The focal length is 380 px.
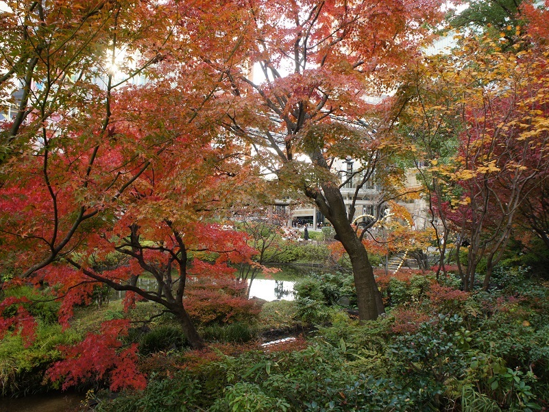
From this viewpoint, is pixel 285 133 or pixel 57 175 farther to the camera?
pixel 285 133

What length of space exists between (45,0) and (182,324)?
531 cm

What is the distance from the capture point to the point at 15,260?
5.27m

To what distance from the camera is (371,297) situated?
704 cm

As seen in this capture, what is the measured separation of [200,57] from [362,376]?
4.52 metres

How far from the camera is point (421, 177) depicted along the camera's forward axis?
9606 millimetres

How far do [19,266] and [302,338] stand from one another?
4.60 m

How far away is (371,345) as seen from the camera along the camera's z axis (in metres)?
4.89

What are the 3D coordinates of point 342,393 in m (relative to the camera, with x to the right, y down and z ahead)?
(0.57, 1.56, 3.16)

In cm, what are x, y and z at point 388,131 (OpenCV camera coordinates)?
(194, -127, 645)

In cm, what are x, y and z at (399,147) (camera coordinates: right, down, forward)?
(210, -99, 634)

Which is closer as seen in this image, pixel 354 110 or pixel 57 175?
pixel 57 175

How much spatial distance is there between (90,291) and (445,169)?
6.68 m

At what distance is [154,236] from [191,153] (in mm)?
1980

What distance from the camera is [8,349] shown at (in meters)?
6.72

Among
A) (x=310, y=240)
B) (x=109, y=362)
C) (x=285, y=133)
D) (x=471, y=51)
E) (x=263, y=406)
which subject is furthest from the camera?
(x=310, y=240)

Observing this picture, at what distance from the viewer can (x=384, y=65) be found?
6.68 m

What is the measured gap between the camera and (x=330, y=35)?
21.7ft

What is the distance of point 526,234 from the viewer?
423 inches

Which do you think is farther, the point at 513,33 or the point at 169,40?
the point at 513,33

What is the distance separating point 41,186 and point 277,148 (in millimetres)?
3754

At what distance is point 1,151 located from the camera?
9.37ft

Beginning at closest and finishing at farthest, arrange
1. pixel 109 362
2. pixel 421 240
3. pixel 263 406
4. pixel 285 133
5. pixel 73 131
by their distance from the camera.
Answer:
pixel 263 406, pixel 73 131, pixel 109 362, pixel 285 133, pixel 421 240
